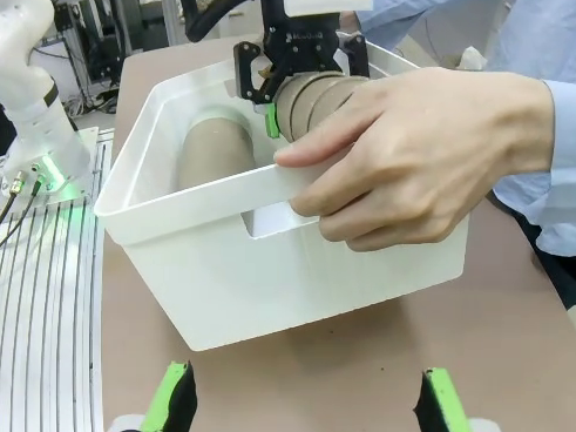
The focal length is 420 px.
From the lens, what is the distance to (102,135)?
3.128 feet

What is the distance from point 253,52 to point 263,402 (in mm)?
367

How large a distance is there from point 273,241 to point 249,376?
0.225m

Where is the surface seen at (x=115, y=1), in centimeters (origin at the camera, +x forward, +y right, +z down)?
(198.7, -93.8, -120.1)

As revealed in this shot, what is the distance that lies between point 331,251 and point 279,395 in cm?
21.3

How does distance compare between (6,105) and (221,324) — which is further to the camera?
(6,105)

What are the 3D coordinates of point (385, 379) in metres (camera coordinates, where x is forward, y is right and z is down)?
(0.437, 0.110, 0.181)

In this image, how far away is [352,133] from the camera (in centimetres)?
22.6

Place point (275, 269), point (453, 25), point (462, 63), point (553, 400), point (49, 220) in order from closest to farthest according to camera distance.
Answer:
point (275, 269)
point (553, 400)
point (49, 220)
point (462, 63)
point (453, 25)

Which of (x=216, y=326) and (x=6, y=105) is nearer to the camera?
(x=216, y=326)

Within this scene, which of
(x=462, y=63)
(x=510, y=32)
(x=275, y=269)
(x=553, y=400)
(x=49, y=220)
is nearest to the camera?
(x=275, y=269)

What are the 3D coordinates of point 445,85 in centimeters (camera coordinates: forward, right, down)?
(20.8, 8.4, -7.1)

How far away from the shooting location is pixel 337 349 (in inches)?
18.21

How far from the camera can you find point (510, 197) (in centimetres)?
57.2

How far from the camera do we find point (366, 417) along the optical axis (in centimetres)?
41.0

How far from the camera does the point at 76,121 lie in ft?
7.472

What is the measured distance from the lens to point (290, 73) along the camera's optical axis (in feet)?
1.359

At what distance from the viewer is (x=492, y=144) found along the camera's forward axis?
0.205 metres

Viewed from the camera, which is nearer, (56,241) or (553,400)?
(553,400)

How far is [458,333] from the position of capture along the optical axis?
46.9 centimetres

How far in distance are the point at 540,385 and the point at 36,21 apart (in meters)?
0.956

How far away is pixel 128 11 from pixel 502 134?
2.703 meters

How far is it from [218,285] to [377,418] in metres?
0.246
